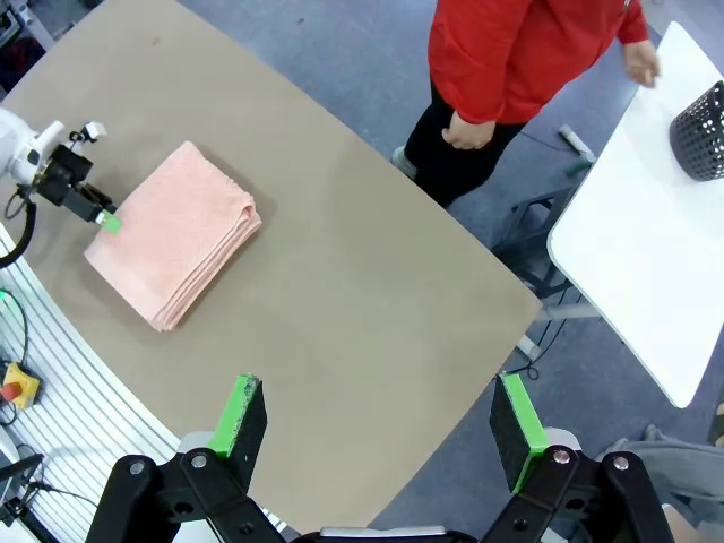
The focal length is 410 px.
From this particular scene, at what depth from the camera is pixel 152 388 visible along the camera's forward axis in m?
0.61

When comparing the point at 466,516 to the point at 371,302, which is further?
the point at 466,516

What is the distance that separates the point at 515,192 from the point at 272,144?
1363 millimetres

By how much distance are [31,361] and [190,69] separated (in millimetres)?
734

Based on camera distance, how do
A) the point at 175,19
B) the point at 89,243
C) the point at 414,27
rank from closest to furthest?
the point at 89,243 → the point at 175,19 → the point at 414,27

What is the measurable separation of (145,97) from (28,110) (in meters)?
0.32

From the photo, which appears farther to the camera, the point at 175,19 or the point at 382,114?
the point at 382,114

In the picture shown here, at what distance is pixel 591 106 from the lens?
1.88 metres

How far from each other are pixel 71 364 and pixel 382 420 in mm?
671

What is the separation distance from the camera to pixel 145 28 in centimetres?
68.4

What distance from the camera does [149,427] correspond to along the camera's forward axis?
2.398ft

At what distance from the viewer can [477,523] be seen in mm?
1564

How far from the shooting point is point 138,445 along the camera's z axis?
28.37 inches

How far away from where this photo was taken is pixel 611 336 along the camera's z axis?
1.73 meters

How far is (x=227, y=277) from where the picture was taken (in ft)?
2.14

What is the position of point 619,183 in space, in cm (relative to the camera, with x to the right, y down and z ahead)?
(59.1, -21.9, 80.1)

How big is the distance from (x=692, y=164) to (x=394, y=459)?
1.03 meters

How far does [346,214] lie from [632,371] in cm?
183.3

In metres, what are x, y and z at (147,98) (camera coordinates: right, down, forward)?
(-0.420, -0.350, 0.668)

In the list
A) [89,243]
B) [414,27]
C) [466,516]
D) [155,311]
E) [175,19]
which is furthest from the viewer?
[414,27]

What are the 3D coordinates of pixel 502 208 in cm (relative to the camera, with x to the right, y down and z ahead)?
(61.8, -31.0, 172.7)

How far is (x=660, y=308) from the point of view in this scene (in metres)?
0.78

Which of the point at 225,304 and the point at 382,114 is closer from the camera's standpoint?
the point at 225,304
